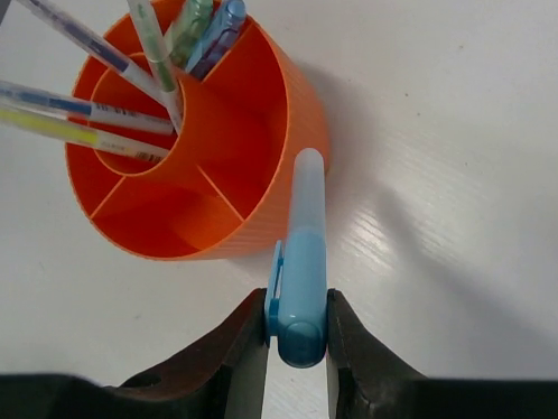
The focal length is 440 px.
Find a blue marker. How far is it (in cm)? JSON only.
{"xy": [221, 34], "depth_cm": 22.6}
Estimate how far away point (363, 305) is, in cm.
30.3
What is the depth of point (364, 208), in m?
0.30
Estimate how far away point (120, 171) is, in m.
0.23
